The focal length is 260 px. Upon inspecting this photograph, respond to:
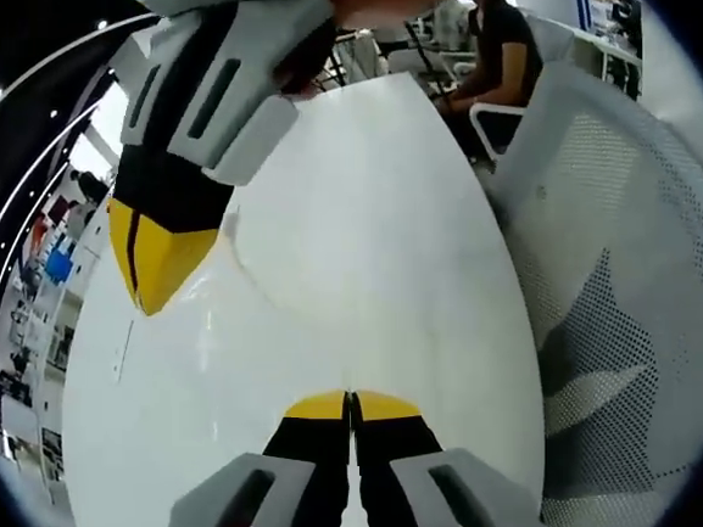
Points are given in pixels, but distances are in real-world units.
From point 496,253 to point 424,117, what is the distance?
27.9cm

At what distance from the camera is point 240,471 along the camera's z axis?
0.045m

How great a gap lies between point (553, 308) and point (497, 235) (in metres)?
0.087

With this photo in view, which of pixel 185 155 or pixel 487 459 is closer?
pixel 185 155

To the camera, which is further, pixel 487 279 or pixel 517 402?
pixel 487 279

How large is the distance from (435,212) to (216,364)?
284 millimetres

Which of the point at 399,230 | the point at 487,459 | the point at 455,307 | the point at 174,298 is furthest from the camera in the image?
the point at 174,298

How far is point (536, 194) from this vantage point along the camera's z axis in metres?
0.182

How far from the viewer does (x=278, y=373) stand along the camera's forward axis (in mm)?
212

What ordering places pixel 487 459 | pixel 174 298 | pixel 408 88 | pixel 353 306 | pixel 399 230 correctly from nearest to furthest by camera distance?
pixel 487 459 → pixel 353 306 → pixel 399 230 → pixel 174 298 → pixel 408 88

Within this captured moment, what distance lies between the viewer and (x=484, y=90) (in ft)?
2.289

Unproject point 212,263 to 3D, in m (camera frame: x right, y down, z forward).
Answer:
(-0.197, -0.001, 0.330)

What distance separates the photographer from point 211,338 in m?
0.258

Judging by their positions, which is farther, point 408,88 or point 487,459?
point 408,88

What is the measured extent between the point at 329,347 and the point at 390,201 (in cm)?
16.8

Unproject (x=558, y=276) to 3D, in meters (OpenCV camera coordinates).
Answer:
(0.170, 0.009, 0.161)

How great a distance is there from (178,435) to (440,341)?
306mm

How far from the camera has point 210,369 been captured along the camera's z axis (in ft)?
0.775

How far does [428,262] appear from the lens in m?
0.225

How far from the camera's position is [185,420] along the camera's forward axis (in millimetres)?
209

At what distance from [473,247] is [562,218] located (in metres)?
0.089

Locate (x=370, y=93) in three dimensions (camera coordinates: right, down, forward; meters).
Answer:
(0.045, -0.382, 0.486)

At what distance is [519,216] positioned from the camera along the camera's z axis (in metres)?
0.209
